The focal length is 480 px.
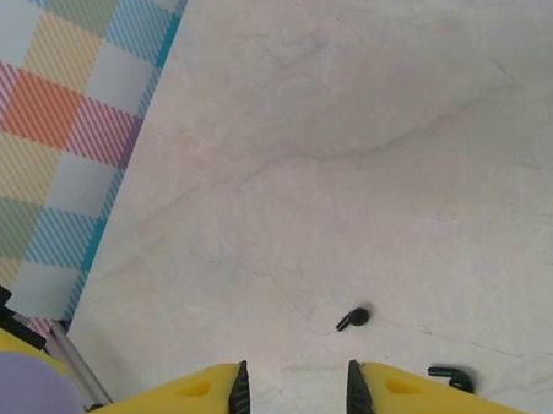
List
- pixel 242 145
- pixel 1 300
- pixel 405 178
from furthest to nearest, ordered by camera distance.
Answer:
1. pixel 242 145
2. pixel 405 178
3. pixel 1 300

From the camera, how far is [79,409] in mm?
119

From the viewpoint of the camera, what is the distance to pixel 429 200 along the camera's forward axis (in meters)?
0.354

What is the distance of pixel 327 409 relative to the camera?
1.220 ft

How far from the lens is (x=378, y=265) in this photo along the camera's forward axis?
37.2 cm

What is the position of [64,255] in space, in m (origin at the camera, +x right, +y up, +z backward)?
(-0.330, -0.075, -0.756)

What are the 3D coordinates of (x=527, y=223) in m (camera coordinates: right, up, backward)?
(0.160, -0.011, -0.301)

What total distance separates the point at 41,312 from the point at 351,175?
22.83 inches

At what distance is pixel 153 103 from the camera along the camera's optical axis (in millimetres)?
708

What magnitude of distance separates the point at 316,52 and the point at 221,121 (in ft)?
0.491

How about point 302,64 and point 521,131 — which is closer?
point 521,131

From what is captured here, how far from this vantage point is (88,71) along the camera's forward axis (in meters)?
0.712

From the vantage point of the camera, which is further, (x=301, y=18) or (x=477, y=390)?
(x=301, y=18)

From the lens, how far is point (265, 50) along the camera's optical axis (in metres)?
0.545

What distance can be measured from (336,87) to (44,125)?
1.495ft

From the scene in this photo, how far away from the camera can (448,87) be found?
366 mm

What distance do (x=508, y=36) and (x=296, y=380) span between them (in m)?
0.313

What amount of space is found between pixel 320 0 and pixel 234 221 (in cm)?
24.7

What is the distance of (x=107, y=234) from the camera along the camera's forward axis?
71.2 cm

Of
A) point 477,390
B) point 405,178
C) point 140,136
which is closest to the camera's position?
point 477,390

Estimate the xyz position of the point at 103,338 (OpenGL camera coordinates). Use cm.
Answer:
(-23.0, -17.6, -64.6)

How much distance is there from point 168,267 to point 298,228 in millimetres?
208
